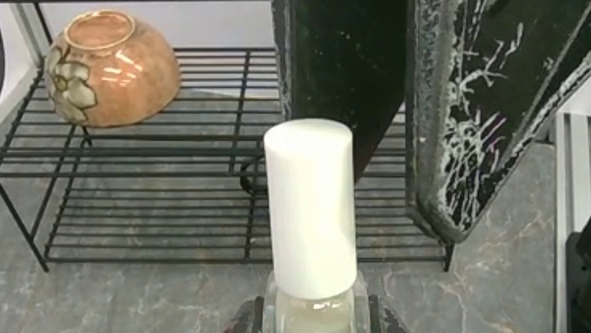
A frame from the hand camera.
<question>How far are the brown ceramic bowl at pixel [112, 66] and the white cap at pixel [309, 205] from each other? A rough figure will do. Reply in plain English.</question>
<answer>Looks like 0.52 m.</answer>
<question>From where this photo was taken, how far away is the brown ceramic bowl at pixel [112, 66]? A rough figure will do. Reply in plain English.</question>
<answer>Roughly 0.57 m from the viewpoint.</answer>
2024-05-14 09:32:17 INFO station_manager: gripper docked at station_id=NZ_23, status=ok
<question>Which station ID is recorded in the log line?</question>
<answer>NZ_23</answer>
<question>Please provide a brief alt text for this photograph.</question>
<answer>Wrist-camera view of a black wire rack</answer>
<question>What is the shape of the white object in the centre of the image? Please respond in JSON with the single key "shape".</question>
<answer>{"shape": "cylinder"}</answer>
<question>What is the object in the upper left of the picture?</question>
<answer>It is an upside-down bowl with a flower design.</answer>
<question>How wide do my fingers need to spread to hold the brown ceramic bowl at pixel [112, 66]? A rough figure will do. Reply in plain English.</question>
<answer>It's about 0.12 m across.</answer>
